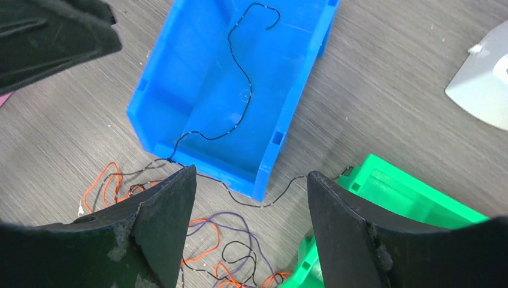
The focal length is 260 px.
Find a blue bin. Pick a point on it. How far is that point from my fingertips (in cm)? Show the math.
Where the fingertips would meet: pixel (250, 174), depth: about 14.9 cm
Blue bin: pixel (191, 94), depth: about 33.6 cm
Ahead = object depth - fingertip depth = 33.6 - 14.9 = 18.7 cm
Right of the fingertips: about -8.0 cm
Down from the fingertips: about -8.2 cm
Distance = sqrt(ahead^2 + right^2 + down^2) = sqrt(18.7^2 + (-8.0)^2 + (-8.2)^2) = 21.9 cm
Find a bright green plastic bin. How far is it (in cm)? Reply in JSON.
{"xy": [443, 210], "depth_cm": 24.7}
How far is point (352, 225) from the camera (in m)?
0.081
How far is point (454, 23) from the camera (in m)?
0.321
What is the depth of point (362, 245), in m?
0.074
